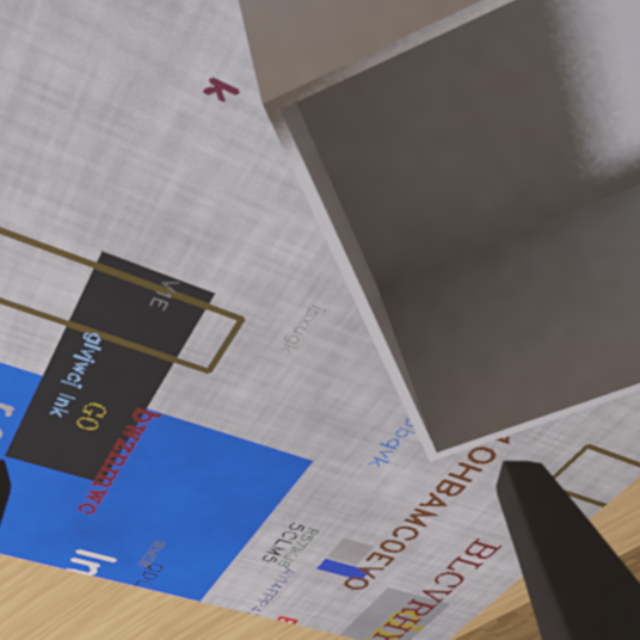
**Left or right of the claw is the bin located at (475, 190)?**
Confirmed: right.

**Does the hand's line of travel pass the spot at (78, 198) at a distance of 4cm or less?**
No.

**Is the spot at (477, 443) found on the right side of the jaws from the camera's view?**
Yes.

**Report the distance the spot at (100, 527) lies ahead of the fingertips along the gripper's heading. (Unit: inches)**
Looks like 5.6in.

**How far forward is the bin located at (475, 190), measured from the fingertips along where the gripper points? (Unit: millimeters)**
150mm forward.

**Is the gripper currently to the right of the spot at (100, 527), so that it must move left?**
Yes.

